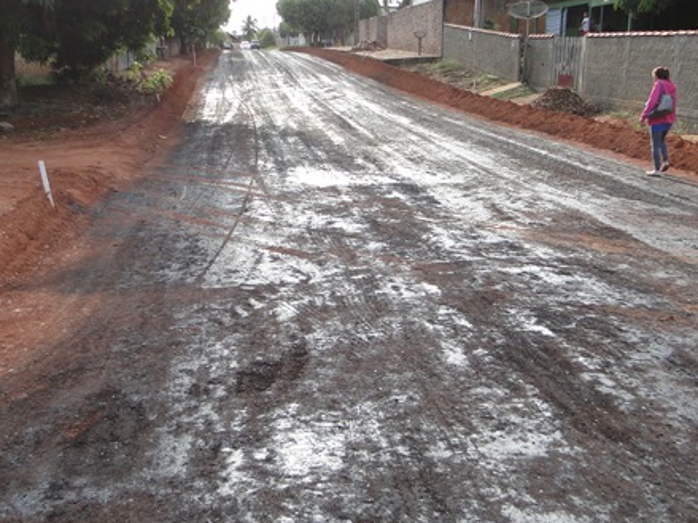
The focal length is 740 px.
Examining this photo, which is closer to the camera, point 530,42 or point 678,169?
point 678,169

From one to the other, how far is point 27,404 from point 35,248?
3868 millimetres

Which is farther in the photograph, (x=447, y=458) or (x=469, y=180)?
(x=469, y=180)

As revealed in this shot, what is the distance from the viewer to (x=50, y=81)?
2561 cm

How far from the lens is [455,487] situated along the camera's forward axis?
3594 millimetres

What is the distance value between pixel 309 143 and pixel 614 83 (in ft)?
25.6

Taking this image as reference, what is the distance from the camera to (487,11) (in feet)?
138

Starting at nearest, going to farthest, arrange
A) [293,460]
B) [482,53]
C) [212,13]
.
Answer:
[293,460] → [212,13] → [482,53]

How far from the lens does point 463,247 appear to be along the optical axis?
7597 mm

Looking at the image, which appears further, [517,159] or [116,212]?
[517,159]

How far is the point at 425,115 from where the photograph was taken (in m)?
19.6

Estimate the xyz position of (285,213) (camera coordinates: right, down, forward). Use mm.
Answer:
(-795, -593, 9182)

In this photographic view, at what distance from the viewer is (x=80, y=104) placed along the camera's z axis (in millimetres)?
20705

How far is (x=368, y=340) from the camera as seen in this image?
5.32 m

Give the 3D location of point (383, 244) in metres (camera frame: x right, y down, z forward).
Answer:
(0.36, -0.18, 7.75)

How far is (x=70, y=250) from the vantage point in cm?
795

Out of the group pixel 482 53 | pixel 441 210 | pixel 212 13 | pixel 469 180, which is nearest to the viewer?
pixel 441 210

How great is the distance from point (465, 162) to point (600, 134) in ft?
14.4

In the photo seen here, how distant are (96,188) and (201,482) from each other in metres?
8.04

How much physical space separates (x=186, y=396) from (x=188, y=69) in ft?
122

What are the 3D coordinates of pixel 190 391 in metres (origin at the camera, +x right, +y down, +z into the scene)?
(-1.00, 0.82, 4.61)

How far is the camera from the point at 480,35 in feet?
90.9

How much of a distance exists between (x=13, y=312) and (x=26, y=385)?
1.62 m
